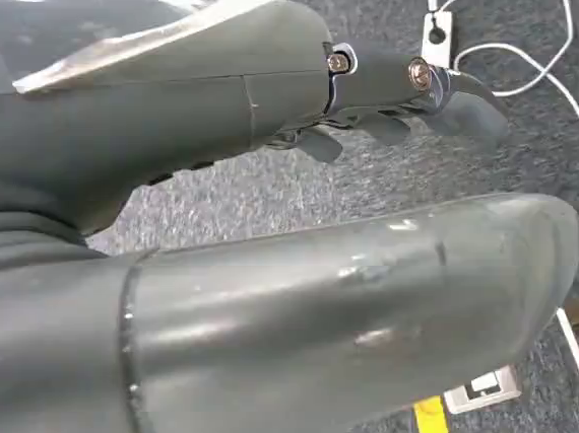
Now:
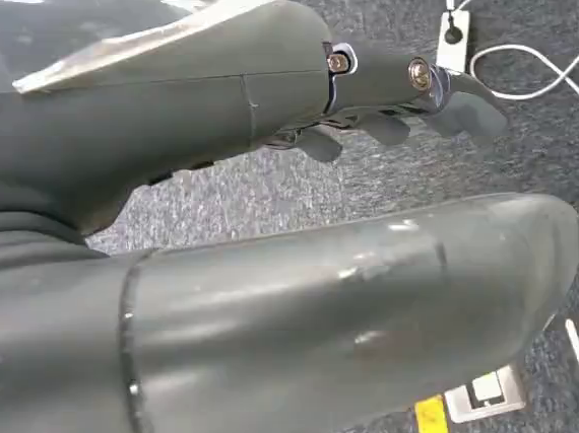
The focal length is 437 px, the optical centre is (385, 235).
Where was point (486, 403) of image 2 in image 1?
[482, 393]
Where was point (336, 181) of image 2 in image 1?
[326, 181]
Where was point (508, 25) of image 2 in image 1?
[490, 25]
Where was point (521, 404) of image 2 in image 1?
[517, 392]
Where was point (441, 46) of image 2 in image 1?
[425, 46]
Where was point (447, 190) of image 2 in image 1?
[436, 186]
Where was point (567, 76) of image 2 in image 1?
[548, 72]
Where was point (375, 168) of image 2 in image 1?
[364, 168]
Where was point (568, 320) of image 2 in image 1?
[559, 309]
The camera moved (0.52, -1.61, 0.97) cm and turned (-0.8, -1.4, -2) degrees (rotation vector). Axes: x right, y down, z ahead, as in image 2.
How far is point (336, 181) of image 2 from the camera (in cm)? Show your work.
Match in image 1: (326, 181)
Lens distortion: small
Corrected for the turn = (326, 181) rotated by (0.8, 1.4, 2) degrees = (339, 173)
Disparity in y = 173 - 181 = -8 px, too small to triangulate
Estimated depth ≈ 85.9 cm
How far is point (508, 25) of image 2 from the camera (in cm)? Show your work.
Match in image 1: (490, 25)
Lens distortion: small
Corrected for the turn = (490, 25) rotated by (0.8, 1.4, 2) degrees = (510, 20)
Disparity in y = 20 - 25 = -5 px, too small to triangulate
Estimated depth ≈ 90.3 cm
